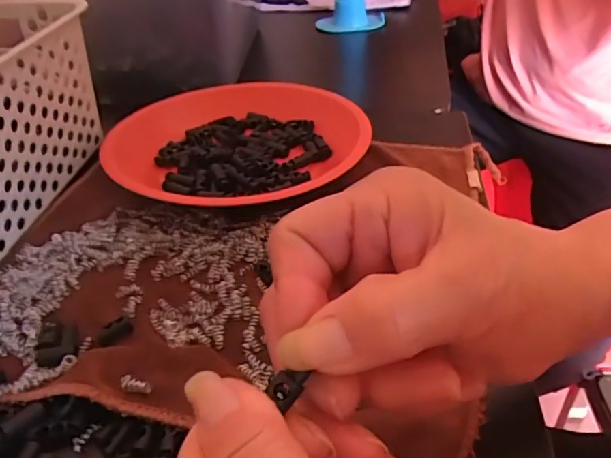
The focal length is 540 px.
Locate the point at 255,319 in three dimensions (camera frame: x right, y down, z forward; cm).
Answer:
(-2.7, 4.9, 28.9)

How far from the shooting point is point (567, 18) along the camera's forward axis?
0.742 m

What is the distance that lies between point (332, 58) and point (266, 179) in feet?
1.425

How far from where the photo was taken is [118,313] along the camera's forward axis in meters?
0.302

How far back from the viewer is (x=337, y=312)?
0.157 meters

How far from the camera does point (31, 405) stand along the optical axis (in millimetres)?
246

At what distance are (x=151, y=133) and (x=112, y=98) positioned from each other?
5.62 inches

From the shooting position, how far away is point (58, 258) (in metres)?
0.340

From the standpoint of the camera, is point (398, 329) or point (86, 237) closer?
point (398, 329)

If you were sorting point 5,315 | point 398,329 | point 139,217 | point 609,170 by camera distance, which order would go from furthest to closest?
1. point 609,170
2. point 139,217
3. point 5,315
4. point 398,329

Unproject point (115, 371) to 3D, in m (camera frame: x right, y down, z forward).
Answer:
(-0.090, 0.068, 0.255)

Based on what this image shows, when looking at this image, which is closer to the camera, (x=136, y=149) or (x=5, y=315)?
(x=5, y=315)

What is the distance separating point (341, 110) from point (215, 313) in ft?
0.729

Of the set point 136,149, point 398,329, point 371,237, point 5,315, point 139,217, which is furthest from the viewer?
point 136,149

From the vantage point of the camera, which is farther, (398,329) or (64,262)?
(64,262)

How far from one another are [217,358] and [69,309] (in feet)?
0.325

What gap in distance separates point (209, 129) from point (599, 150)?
0.601 metres

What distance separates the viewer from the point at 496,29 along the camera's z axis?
83.5 cm

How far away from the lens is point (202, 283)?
31.5 cm

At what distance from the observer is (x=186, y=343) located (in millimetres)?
276

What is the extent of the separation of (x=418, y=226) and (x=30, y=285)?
0.250 metres

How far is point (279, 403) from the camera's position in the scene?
15.7 centimetres

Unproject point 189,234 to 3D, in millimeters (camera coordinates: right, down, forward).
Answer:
(-75, 4, 347)
